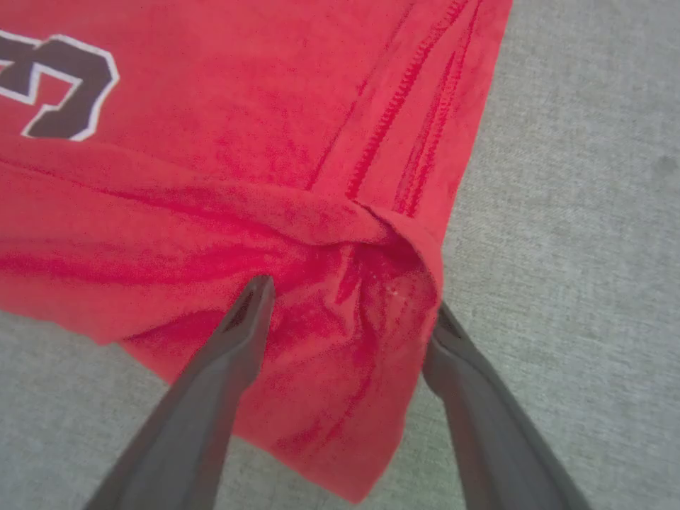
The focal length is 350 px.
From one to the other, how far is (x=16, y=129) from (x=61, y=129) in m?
0.02

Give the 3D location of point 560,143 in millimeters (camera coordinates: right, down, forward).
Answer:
(79, -40, 127)

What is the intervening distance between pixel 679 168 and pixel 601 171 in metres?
0.03

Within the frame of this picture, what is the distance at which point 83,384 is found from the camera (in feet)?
0.37

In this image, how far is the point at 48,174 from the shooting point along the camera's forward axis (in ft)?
0.39

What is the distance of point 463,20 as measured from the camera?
5.23 inches

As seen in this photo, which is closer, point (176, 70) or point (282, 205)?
point (282, 205)

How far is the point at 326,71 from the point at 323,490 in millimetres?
143

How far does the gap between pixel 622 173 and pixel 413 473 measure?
0.12 m

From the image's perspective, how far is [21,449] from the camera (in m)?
0.11

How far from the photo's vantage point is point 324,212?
103 mm

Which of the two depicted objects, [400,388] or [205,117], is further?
[205,117]

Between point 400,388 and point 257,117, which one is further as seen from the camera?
point 257,117

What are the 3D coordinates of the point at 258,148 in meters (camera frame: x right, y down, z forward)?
(-0.029, -0.038, 0.123)

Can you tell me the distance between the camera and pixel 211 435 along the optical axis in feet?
0.21

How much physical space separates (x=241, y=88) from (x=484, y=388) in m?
0.12

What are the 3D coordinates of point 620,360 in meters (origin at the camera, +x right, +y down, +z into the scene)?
(0.089, 0.033, 0.112)

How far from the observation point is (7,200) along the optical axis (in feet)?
0.38

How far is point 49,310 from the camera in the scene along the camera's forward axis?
11.1 cm

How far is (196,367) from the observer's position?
2.84 inches

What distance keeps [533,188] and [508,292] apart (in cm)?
3.8
